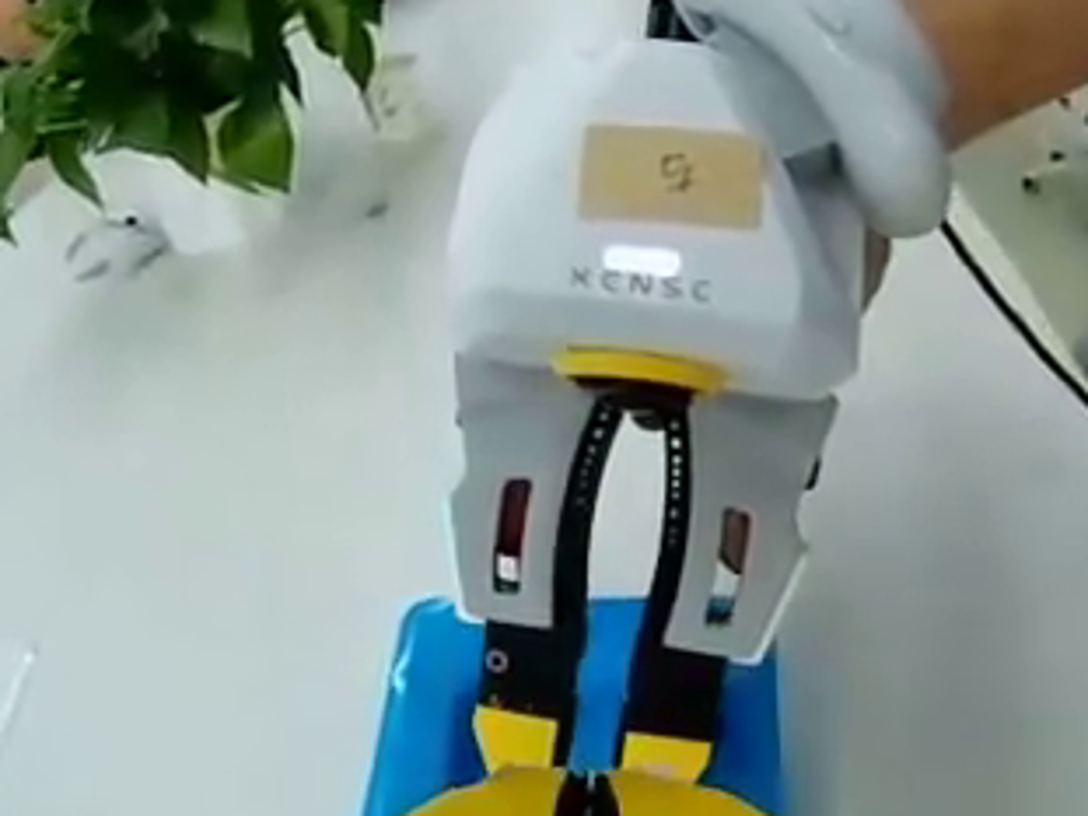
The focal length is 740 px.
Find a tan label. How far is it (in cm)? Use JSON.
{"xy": [648, 173], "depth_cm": 9.9}
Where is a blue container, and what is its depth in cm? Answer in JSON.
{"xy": [421, 758], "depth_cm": 22.4}
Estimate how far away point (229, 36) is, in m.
0.368
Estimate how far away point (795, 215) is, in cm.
9.9
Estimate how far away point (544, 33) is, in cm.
96.6
